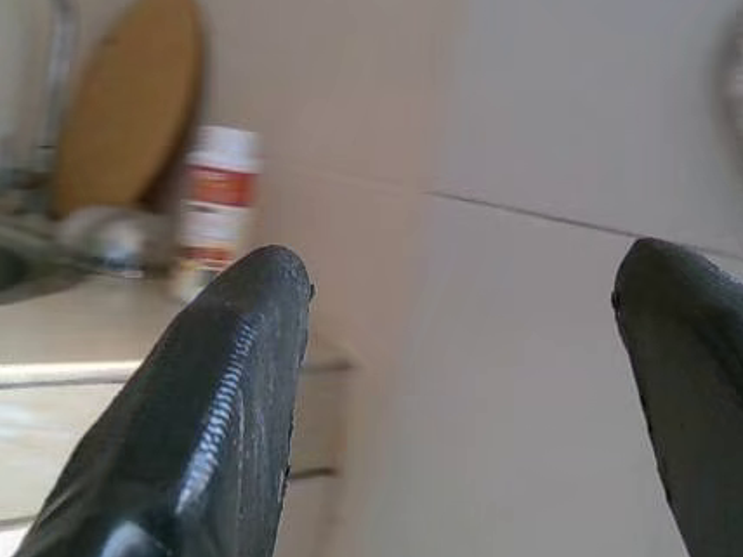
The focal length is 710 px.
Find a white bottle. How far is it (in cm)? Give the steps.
Location: (223, 167)
Edges: (182, 211), (251, 220)
Size in pixels = √((251 - 182)² + (220 - 211)²) = 70 px
Real size ≈ 5.0 cm
Distance from the camera = focal length · real size / size in pixels = 710 · 5.0 / 70 = 50.7 cm
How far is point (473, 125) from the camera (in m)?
0.453
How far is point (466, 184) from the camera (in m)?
0.453
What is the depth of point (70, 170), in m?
0.800
